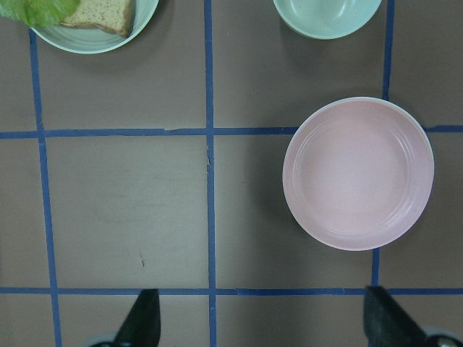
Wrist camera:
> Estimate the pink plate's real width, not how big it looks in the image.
Something like 200 millimeters.
